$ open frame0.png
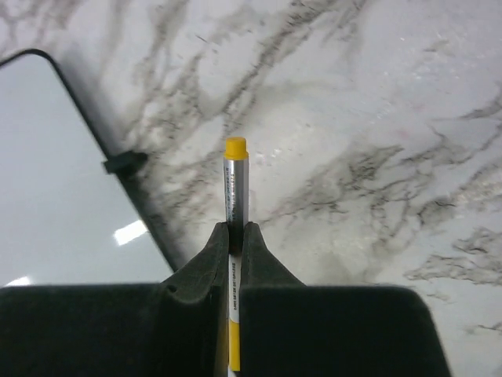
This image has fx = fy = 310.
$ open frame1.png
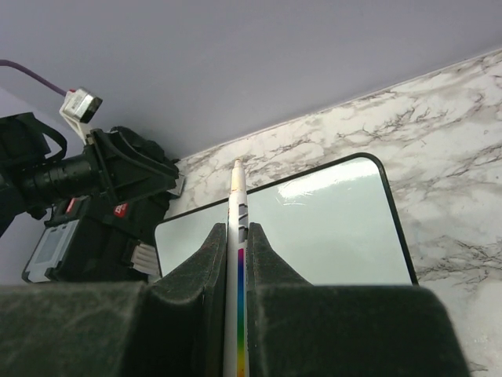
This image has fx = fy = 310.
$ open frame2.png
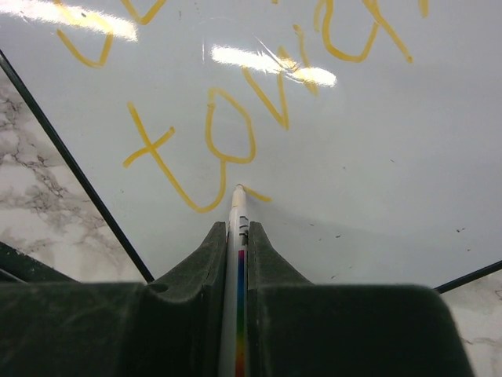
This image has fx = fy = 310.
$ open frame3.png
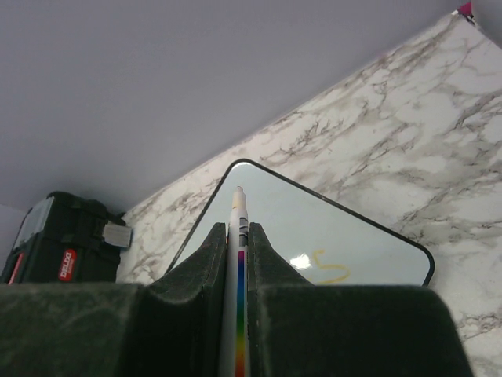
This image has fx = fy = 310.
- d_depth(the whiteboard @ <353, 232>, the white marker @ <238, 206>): 8.9 in
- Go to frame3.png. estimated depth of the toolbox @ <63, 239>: 28.4 in
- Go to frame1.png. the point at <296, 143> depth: 27.5 in
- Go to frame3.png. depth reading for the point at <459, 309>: 14.4 in
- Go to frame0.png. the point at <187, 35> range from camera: 10.6 in
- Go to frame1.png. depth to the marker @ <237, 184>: 6.5 in
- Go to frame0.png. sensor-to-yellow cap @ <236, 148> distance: 5.0 in
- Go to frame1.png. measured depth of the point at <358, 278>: 13.9 in
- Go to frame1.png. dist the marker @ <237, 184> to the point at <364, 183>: 9.0 in
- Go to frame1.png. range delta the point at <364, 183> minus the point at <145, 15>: -8.9 in
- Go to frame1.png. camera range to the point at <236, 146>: 32.3 in
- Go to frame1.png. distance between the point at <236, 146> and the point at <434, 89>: 18.3 in
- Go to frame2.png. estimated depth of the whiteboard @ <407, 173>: 7.1 in
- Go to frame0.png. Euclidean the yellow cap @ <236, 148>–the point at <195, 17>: 7.6 in
